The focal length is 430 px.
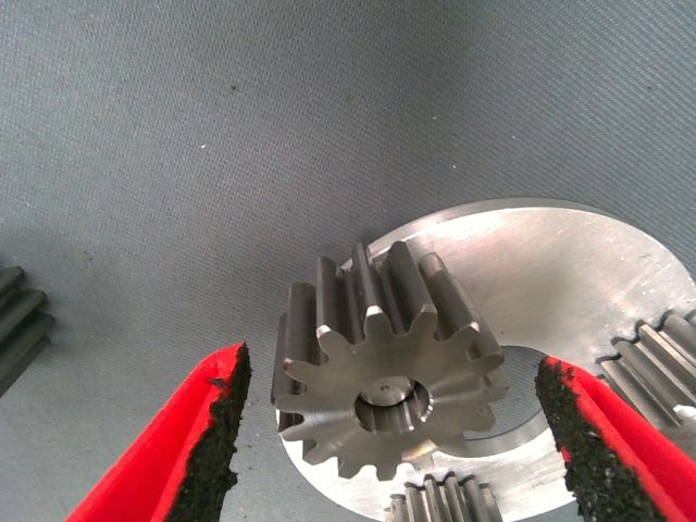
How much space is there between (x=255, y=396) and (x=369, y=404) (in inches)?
2.30

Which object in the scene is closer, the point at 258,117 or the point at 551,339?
the point at 258,117

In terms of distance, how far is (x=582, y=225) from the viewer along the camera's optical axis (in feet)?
0.354

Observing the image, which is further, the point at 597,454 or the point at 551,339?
the point at 551,339

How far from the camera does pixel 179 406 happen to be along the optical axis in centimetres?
7.2

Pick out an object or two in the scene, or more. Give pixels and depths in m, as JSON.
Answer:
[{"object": "smaller gear", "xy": [16, 327], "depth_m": 0.112}, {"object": "larger gear", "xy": [381, 375], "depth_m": 0.083}, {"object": "round steel plate", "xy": [544, 262], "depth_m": 0.112}]

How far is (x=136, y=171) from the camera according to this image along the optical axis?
0.335 feet

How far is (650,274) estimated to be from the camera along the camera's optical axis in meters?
0.115

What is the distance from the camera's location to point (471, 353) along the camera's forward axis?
8.5 centimetres

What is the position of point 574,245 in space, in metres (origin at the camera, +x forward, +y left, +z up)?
(0.110, -0.057, 0.006)

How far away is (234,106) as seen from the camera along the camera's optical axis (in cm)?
9.7

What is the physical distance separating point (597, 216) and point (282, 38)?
0.087 m

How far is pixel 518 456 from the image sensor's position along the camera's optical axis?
0.509 feet

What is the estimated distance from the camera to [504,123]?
10.3 centimetres

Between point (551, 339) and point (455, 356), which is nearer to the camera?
point (455, 356)

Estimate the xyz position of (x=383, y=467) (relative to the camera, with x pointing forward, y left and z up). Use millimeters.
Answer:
(96, -6, -46)

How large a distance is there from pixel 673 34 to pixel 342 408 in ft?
0.367

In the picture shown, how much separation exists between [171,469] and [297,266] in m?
0.063
